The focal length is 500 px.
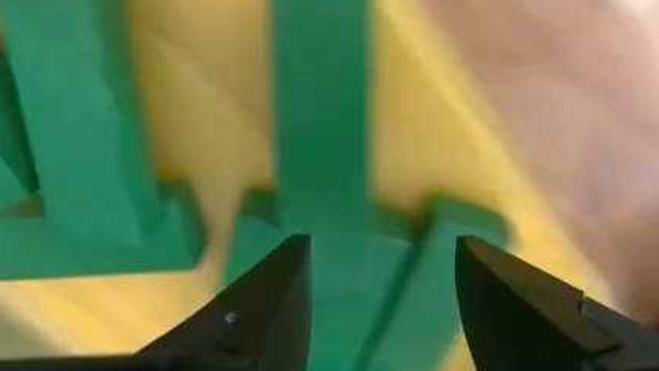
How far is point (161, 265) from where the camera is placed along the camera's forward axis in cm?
15.6

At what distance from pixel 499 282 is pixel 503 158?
67 millimetres

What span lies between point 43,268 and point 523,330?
0.14 meters

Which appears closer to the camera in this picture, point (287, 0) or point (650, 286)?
point (287, 0)

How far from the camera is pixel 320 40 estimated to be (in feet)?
0.37

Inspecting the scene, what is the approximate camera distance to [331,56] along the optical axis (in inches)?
4.52

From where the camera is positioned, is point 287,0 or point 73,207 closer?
point 287,0

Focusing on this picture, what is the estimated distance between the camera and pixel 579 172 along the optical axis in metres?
0.14

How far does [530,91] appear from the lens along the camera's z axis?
0.13 meters

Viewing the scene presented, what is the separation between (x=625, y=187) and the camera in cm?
14.5

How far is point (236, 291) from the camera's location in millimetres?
79

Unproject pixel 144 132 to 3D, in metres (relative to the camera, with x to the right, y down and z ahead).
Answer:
(-0.049, -0.014, 0.135)

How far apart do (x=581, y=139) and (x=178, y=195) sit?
0.12m

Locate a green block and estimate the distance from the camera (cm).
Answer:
[320,91], 11.9 cm

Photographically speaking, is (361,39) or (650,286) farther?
(650,286)

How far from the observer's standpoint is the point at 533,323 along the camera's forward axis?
7.3cm

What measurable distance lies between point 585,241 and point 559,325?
0.10 m

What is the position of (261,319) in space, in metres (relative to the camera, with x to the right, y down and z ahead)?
(-0.009, 0.018, 0.070)
